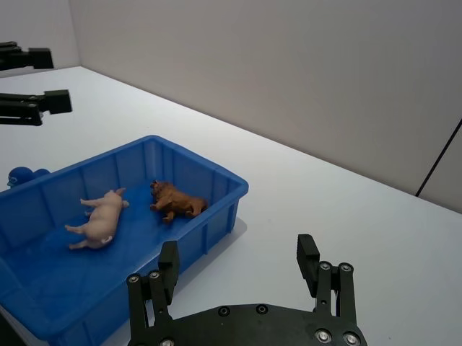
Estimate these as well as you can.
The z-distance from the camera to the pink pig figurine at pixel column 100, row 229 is thirty-two centimetres.
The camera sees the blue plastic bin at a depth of twenty-eight centimetres.
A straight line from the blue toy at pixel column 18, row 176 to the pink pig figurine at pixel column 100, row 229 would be fourteen centimetres long.
